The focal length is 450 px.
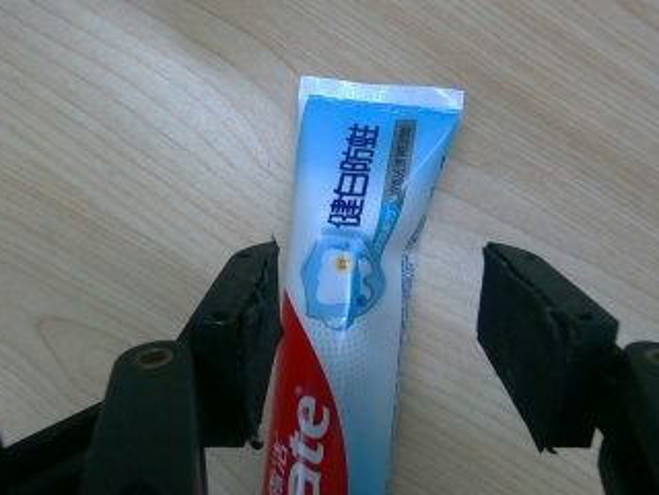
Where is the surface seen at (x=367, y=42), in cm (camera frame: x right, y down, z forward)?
(1.5, -8.0, 17.3)

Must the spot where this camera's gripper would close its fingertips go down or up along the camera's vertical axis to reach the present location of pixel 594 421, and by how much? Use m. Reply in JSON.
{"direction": "down", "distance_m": 0.021}

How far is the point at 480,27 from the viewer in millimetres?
174

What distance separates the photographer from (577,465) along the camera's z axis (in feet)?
0.52

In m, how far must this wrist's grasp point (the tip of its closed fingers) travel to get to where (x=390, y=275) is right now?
0.03

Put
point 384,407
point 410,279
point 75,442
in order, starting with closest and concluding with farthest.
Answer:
1. point 75,442
2. point 384,407
3. point 410,279

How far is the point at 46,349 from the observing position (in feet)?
0.53

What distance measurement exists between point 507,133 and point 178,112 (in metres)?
0.13

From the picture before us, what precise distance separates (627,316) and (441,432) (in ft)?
0.27

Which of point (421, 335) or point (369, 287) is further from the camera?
point (421, 335)

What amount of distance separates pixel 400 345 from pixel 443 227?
0.156ft

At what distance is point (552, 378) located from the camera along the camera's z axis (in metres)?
0.07

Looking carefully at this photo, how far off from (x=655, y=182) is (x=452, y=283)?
0.09m

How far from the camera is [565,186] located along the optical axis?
16.6cm

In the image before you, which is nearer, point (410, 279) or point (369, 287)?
point (369, 287)

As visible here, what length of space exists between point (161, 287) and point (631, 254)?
0.17 m

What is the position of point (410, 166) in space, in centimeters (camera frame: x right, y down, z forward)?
(2.7, -2.7, 14.9)

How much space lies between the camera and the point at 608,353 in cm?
6.6

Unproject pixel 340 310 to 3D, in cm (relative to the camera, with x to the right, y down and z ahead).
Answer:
(0.3, 1.9, 13.3)

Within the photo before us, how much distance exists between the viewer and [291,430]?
0.13 metres

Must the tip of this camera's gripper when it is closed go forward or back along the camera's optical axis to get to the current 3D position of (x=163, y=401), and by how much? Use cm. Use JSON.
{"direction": "back", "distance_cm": 5.4}

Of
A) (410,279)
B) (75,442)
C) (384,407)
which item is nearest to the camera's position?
(75,442)

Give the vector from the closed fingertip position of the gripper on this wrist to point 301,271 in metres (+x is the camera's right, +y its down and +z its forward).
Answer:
(-0.021, 0.001, 0.027)

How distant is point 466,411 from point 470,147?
0.10m

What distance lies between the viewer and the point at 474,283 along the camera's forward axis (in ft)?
0.54

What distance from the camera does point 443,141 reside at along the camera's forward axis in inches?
6.02

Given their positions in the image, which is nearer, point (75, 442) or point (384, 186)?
point (75, 442)
